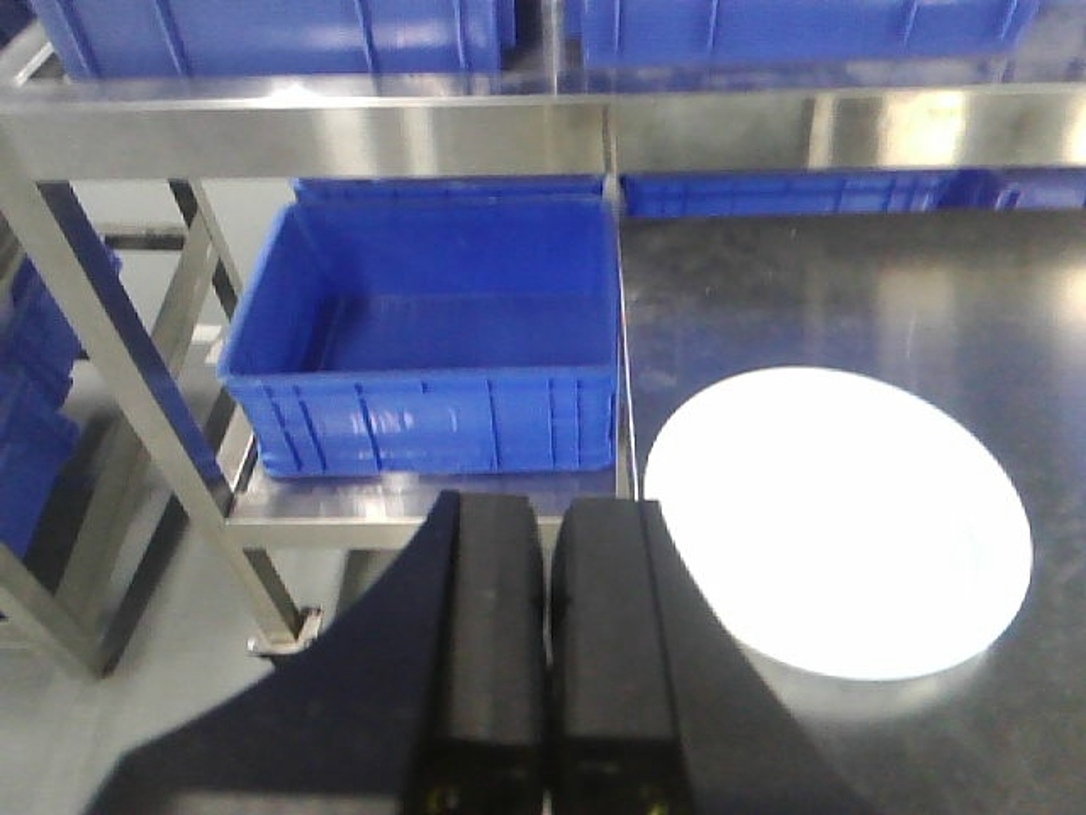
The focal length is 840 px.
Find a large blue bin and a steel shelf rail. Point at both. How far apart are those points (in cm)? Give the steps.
Large blue bin: at (104, 38), depth ≈ 57.0 cm
Steel shelf rail: at (540, 123), depth ≈ 56.0 cm
Difference in the image plane ≈ 29.9 cm
Depth difference = 57.0 − 56.0 = 1.0 cm
Straight-line distance = √(difference in the image plane² + depth difference²) = √(29.9² + 1.0²) = 29.9 cm
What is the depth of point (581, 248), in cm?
112.7
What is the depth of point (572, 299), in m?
1.178
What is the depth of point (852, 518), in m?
0.439
